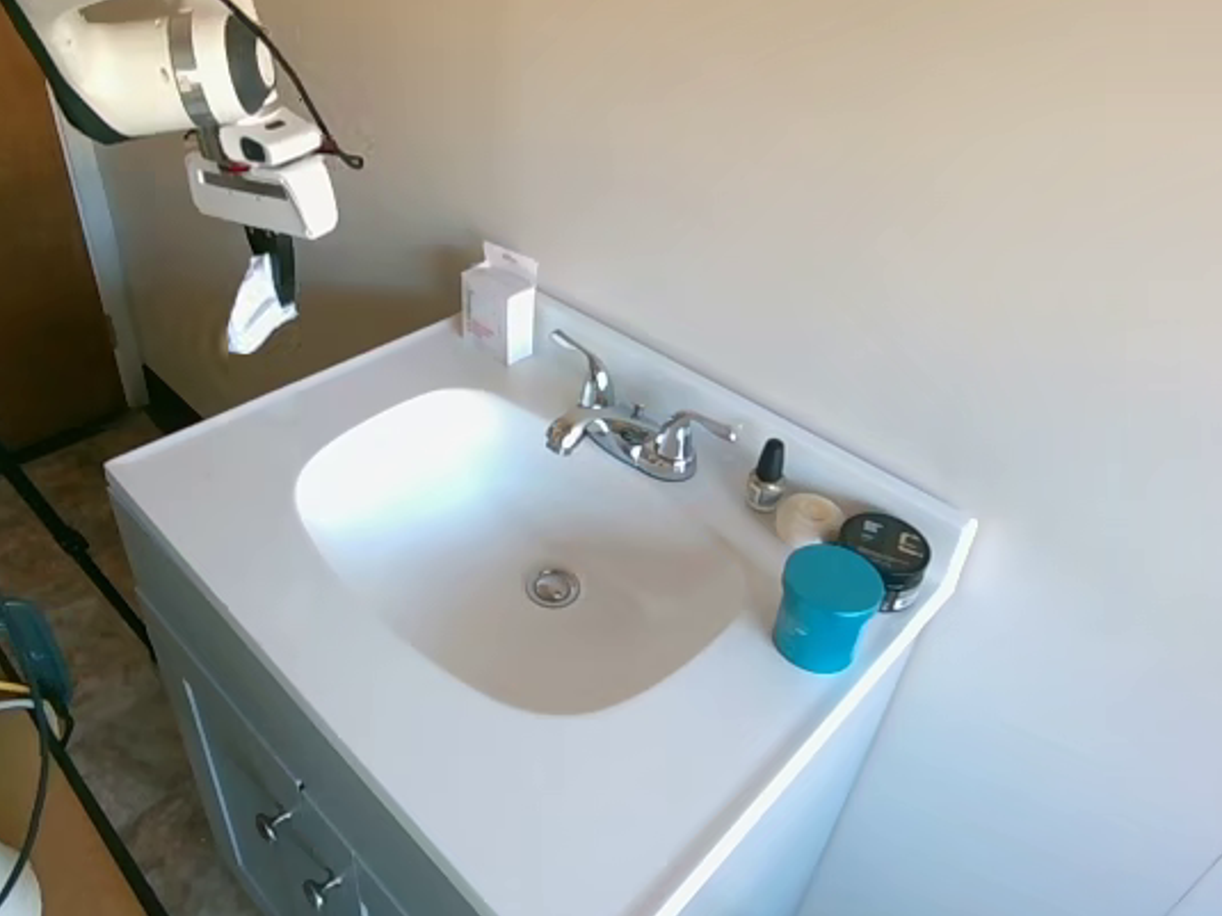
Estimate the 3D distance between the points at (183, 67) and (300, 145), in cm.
14.0
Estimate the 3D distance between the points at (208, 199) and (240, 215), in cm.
5.3
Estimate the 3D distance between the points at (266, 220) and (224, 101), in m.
0.176
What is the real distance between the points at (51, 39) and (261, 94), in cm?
17.3
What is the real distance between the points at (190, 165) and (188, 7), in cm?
22.3
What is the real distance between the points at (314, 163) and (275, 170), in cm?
4.0
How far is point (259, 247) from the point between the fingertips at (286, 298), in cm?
6.6
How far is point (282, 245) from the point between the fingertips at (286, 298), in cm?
7.2
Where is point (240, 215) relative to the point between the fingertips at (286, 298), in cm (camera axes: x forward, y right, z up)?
-5.9, -3.3, 8.2
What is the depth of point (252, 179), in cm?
90.5
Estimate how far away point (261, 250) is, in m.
0.967
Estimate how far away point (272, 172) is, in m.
0.860
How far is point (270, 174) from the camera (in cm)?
86.3
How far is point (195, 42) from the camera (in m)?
0.740
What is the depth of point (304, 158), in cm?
87.6
